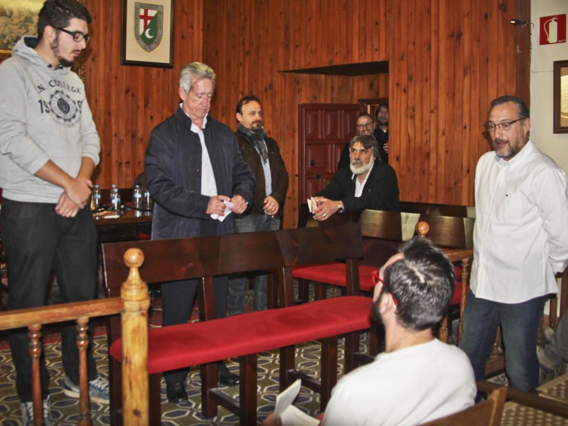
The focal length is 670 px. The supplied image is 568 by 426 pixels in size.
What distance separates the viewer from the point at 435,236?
4.50m

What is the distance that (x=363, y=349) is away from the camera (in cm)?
479

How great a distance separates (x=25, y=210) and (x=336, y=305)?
163 cm

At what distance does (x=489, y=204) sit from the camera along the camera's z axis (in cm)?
327

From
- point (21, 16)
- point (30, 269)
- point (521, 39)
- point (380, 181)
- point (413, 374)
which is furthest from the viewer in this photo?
point (21, 16)

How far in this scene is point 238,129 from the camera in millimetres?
5459

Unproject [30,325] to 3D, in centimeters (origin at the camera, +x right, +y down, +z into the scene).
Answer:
(-80, 36, 213)

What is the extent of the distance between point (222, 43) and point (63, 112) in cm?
774

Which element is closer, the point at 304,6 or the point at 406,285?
the point at 406,285

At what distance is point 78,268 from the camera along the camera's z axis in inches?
128

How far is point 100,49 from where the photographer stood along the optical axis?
25.2ft

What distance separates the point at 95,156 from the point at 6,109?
54 cm

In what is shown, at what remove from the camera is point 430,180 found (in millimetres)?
7462

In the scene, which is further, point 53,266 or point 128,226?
point 128,226

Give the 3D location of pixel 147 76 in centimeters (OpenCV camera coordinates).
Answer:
(-162, -162, 797)

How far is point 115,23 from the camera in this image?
305 inches

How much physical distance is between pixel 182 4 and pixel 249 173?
488cm

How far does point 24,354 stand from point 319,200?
2670mm

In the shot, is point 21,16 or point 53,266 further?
point 21,16

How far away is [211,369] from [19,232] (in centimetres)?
119

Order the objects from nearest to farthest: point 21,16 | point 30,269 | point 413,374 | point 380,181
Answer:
point 413,374 → point 30,269 → point 380,181 → point 21,16

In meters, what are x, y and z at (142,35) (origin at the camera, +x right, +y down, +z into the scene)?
(-1.66, -2.08, 7.86)

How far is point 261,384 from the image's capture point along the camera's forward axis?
13.1ft
